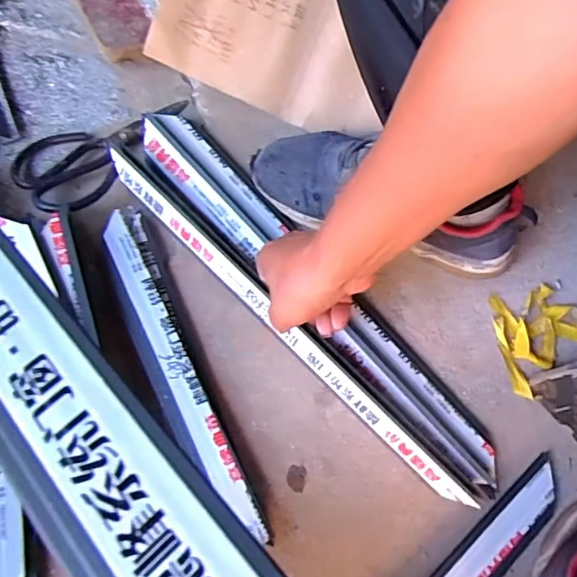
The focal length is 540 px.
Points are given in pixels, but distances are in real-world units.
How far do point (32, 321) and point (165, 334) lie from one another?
0.34 m

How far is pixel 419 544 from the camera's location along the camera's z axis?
1.621 feet

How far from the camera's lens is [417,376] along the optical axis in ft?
1.75

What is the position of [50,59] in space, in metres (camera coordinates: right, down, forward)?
(-0.271, -0.260, 0.618)

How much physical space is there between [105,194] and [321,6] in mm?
312

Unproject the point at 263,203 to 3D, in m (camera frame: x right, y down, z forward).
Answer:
(-0.027, -0.089, 0.572)

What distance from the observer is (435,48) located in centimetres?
28.2

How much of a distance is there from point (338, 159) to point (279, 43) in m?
0.16

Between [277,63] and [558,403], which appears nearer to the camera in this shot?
[558,403]

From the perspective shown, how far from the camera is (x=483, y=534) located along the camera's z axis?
491 millimetres

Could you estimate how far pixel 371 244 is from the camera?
366 mm

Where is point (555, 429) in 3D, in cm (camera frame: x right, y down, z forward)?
(26.4, 13.9, 53.7)

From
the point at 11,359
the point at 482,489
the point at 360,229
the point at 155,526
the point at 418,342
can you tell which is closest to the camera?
the point at 155,526

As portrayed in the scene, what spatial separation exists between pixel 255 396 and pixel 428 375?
0.566 feet

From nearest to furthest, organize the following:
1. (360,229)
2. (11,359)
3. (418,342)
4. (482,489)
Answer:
(11,359)
(360,229)
(482,489)
(418,342)

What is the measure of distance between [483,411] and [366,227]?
0.29m

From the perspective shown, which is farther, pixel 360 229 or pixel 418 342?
pixel 418 342

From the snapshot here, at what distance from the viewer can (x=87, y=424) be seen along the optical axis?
157 mm

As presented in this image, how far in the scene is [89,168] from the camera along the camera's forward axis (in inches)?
22.28

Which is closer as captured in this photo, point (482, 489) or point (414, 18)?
point (414, 18)

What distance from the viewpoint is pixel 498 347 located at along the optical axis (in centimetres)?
56.2

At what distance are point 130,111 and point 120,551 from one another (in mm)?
556

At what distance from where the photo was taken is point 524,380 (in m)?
0.55
